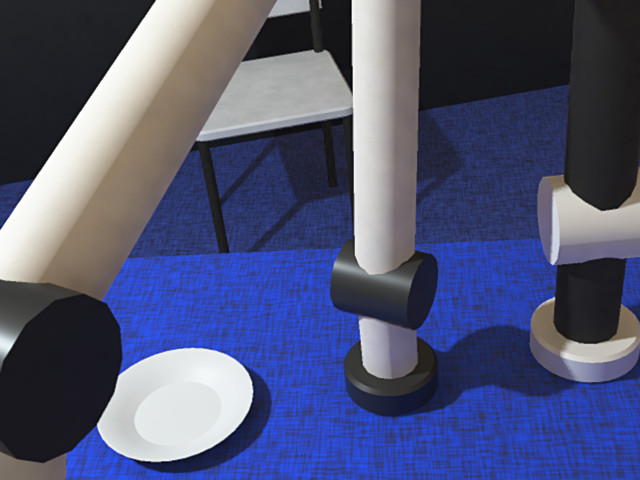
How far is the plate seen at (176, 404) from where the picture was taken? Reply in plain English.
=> I'd say 92.8 cm.
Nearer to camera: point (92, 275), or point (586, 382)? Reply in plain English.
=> Looks like point (92, 275).
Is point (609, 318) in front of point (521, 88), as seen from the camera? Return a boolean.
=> true
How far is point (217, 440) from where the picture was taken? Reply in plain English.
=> It's about 85.6 cm away.
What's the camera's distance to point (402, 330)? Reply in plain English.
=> It's 85.2 cm away.
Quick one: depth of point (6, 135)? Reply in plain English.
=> Point (6, 135) sits about 292.4 cm away.
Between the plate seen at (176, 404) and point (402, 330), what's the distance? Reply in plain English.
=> Close to 26.2 cm.
